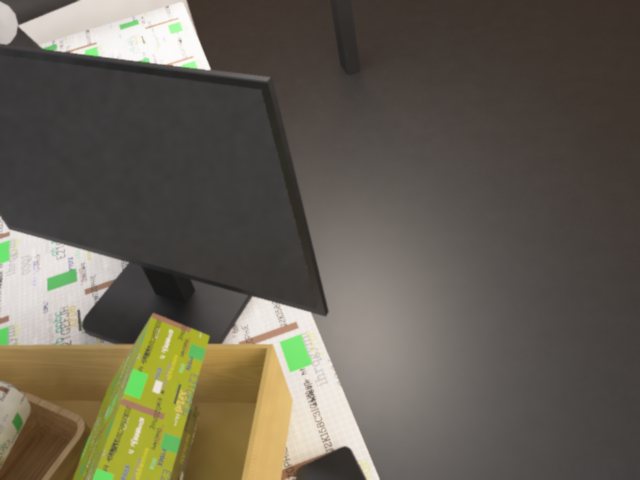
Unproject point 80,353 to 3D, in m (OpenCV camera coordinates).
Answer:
(-0.285, 0.135, 0.826)

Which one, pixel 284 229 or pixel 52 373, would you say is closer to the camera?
pixel 284 229

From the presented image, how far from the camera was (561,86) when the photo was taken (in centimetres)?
230.2

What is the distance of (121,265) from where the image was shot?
1.08m

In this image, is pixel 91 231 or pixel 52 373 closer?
pixel 52 373

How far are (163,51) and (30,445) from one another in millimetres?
958

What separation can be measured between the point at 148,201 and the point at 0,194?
29.2cm

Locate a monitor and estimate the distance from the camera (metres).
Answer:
(157,186), 0.791 metres

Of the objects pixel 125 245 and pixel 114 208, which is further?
pixel 125 245

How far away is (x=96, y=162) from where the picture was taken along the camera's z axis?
811 millimetres

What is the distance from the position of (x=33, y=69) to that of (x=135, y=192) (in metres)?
0.17

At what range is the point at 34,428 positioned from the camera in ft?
2.83

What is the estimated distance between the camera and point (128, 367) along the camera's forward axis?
2.205ft

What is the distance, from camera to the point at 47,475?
739 millimetres

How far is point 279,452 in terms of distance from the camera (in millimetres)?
790

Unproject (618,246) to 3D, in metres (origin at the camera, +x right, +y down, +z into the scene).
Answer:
(0.769, 0.017, 1.789)

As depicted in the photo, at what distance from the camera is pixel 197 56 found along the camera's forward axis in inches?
59.22

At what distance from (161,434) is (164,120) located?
30.6 centimetres
